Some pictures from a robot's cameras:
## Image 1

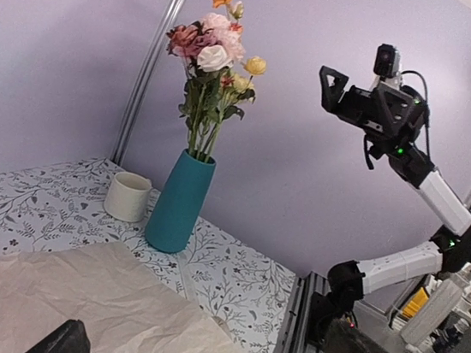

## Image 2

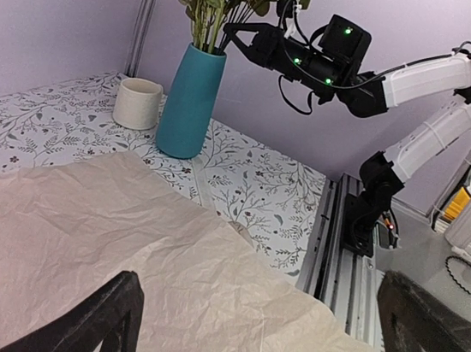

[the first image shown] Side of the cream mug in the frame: left.
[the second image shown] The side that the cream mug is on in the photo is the left.
